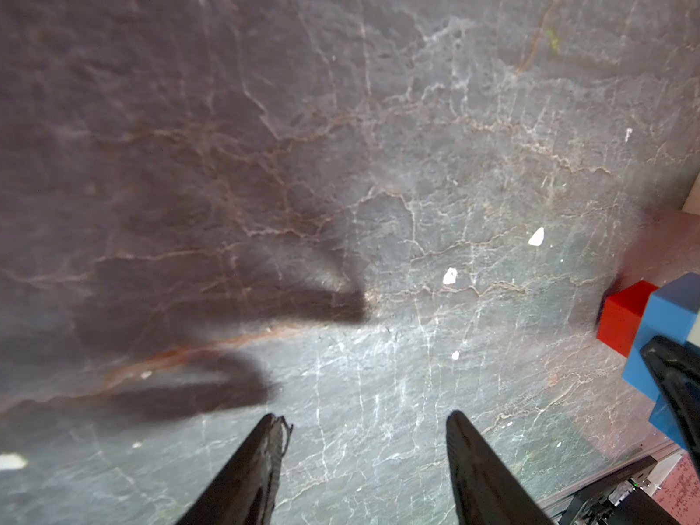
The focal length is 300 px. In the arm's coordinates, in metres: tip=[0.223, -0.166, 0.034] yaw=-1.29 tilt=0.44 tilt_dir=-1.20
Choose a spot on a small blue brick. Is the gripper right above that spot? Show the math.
Small blue brick: pixel (677, 299)
Where the gripper would land: (337, 375)
Gap right in the image: about 0.169 m
Gap up in the image: about 0.006 m
Image right, in the arm's axes = (cos(yaw), sin(yaw)) = (cos(-1.29), sin(-1.29)) = (0.277, -0.961)
Image up, in the arm's axes = (-sin(yaw), cos(yaw)) = (0.961, 0.277)
Move = gap right * image right + gap up * image up = 0.169 * (0.277, -0.961) + 0.006 * (0.961, 0.277) = (0.053, -0.161) m
New position = tip + move = (0.223, -0.166) + (0.053, -0.161) = (0.276, -0.327) m
Distance to move = sqrt(0.053^2 + (-0.161)^2) = 0.169 m
Lined up (within 0.02 m)? 0.169 >= 0.02, so no
